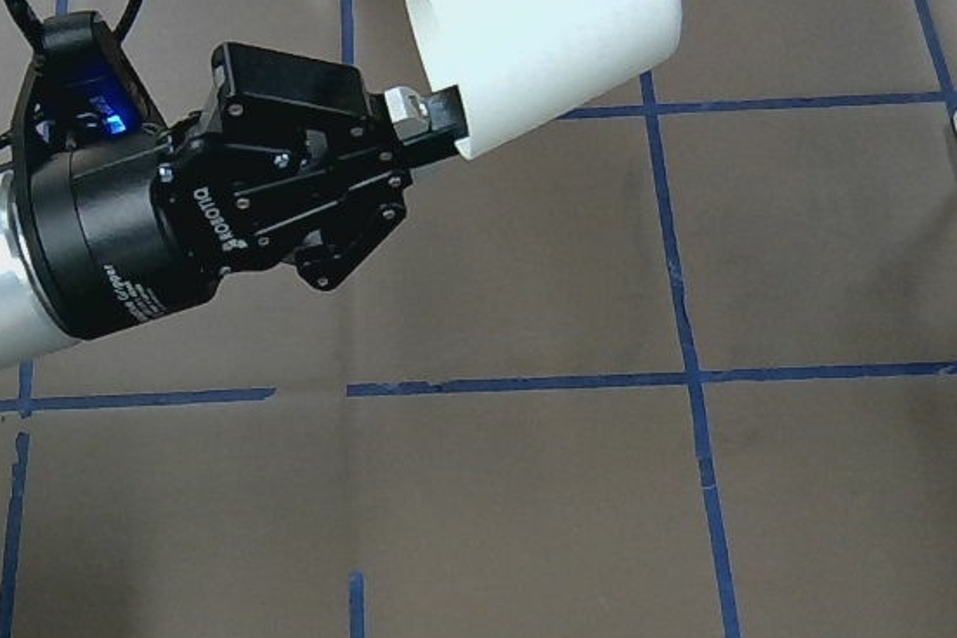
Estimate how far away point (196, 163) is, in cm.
45.1
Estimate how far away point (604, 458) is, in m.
0.86
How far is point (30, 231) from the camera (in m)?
0.47
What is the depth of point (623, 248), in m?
0.92
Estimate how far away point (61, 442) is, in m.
0.88
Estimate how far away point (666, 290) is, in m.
0.90
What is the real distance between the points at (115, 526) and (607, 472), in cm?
34.7
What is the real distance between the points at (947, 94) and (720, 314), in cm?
27.5
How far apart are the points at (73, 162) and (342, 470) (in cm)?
43.1
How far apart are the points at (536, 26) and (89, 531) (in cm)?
54.8
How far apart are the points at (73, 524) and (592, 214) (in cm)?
45.6
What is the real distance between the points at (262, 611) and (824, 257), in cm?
49.2
